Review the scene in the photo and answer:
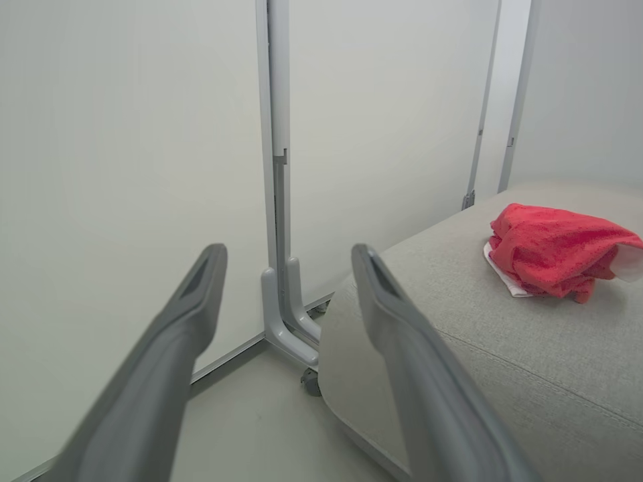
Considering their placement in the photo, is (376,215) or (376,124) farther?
(376,215)

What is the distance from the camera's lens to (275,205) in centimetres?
73.0

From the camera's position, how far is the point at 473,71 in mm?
1290

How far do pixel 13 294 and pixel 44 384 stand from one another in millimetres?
157

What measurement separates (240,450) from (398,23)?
1067 millimetres

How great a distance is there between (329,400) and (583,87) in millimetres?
1443

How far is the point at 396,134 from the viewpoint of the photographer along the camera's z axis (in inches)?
39.51

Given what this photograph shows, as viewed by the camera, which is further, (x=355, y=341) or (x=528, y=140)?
(x=528, y=140)

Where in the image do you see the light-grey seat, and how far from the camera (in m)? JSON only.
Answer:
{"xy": [540, 362], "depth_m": 0.346}

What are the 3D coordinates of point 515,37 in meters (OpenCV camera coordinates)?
(0.798, -0.840, 1.343)

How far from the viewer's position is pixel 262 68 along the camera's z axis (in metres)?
0.602

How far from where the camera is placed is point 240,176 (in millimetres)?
627

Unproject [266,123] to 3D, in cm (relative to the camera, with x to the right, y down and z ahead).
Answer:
(-10.9, -23.5, 64.1)

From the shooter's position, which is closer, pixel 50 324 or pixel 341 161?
pixel 50 324

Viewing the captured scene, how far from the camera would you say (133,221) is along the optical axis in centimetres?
49.8

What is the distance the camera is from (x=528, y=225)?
0.410 metres

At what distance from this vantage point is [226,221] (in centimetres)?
63.0

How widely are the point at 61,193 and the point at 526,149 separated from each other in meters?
1.681
